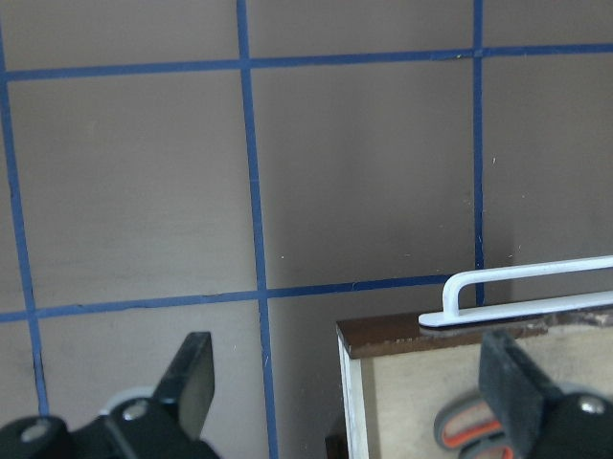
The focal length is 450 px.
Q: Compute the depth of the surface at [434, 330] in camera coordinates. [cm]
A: Around 31.9 centimeters.
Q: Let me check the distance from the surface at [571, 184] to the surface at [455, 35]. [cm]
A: Around 20.6 centimeters.
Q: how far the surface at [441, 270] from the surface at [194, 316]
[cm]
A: About 27.0 centimeters.
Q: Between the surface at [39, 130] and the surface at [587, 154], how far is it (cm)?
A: That's roughly 57.6 centimeters.
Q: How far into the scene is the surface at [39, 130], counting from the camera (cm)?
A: 44.5 centimeters or so.
